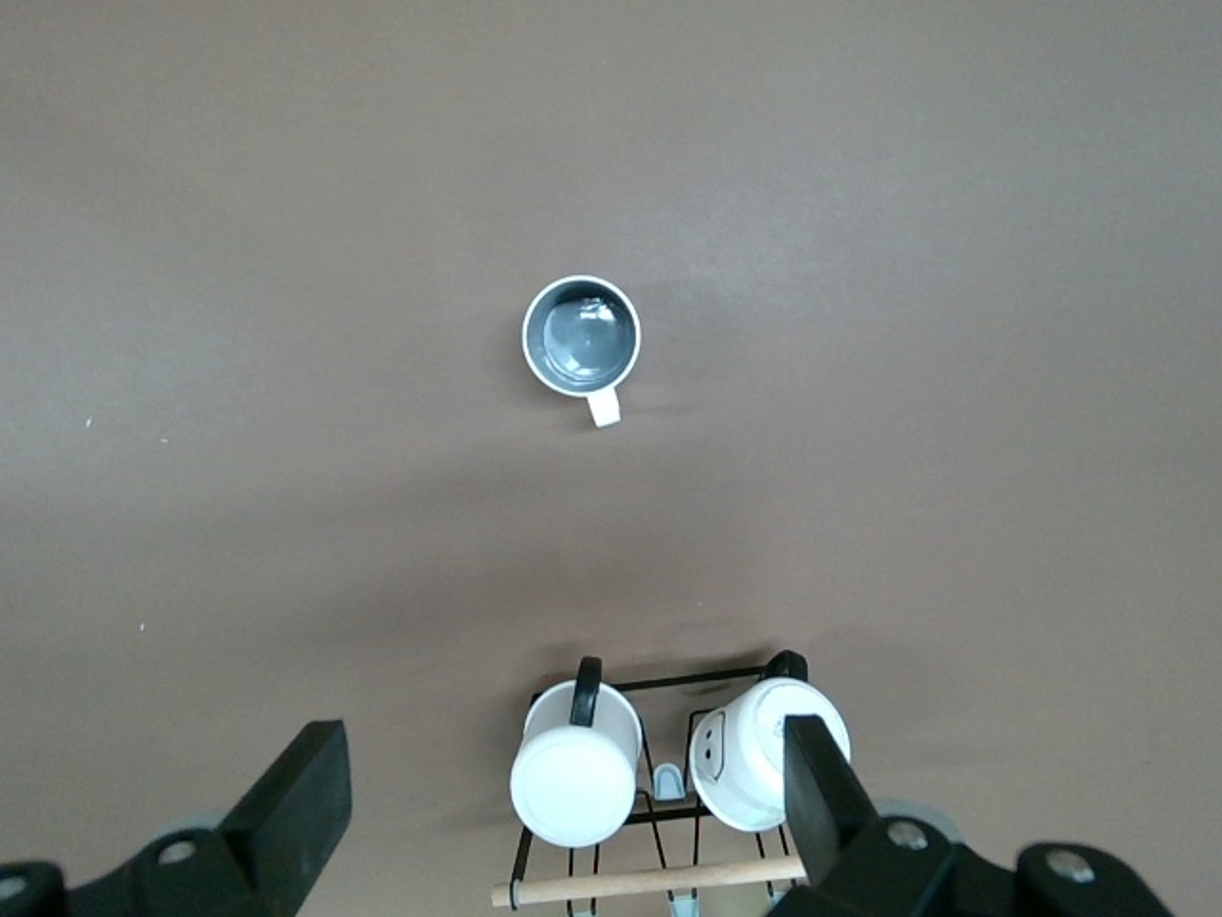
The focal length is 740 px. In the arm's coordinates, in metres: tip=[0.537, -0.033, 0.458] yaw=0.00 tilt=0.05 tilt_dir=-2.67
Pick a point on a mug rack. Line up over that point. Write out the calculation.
Mug rack: pixel (783, 870)
Spot straight below the gripper: (621, 457)
Offset right in the picture ≈ 0.111 m
Offset up in the picture ≈ -0.257 m
Picture right, in the arm's axes = (cos(yaw), sin(yaw)) = (cos(0.00), sin(0.00)) = (1.000, 0.000)
Picture up, in the arm's axes = (-sin(yaw), cos(yaw)) = (0.000, 1.000)
Move = offset right · picture right + offset up · picture up = 0.111 · (1.000, 0.000) + (-0.257) · (0.000, 1.000) = (0.111, -0.257) m
Target = tip + move = (0.537, -0.033) + (0.111, -0.257) = (0.648, -0.290) m
Length of the move = √(0.111² + (-0.257)²) = 0.280 m
Lined up already (within 0.02 m)? 0.280 ≥ 0.02, so no
